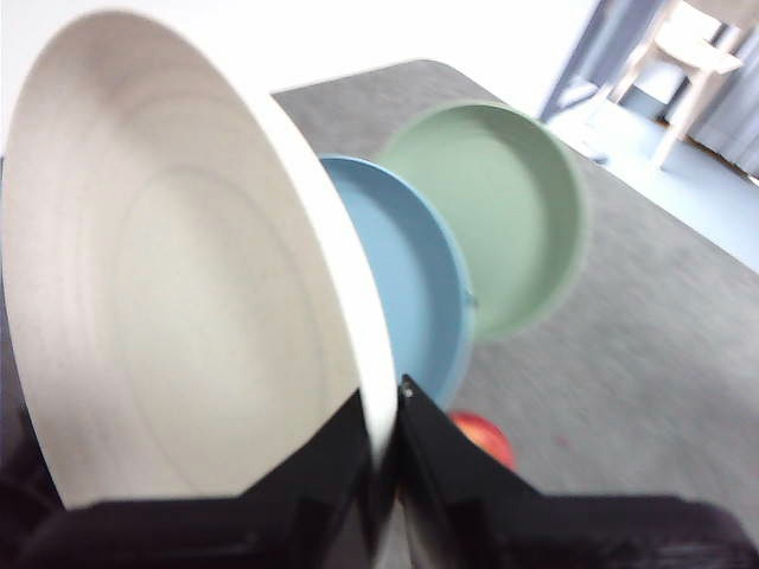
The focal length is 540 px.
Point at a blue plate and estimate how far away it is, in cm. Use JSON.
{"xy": [415, 257], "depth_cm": 33.6}
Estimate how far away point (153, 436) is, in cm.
21.0
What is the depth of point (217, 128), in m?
0.156
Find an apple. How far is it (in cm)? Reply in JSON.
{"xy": [480, 432], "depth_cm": 36.7}
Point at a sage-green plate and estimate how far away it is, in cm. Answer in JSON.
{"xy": [502, 180], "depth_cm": 44.8}
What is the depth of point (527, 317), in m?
0.440
